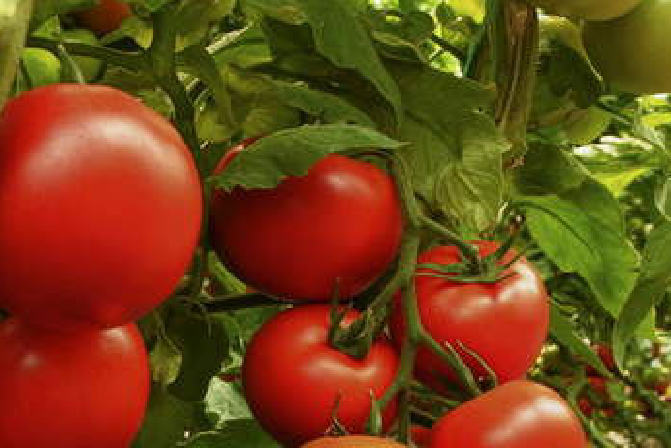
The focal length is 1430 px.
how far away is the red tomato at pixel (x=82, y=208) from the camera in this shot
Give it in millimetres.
423 mm

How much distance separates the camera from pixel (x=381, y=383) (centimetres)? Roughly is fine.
59 cm

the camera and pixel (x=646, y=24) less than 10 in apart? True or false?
false

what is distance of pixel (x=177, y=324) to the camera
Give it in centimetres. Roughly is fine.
65 cm

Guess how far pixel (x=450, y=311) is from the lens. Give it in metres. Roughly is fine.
0.60 m

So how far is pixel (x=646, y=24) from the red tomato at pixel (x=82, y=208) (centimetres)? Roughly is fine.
31 cm

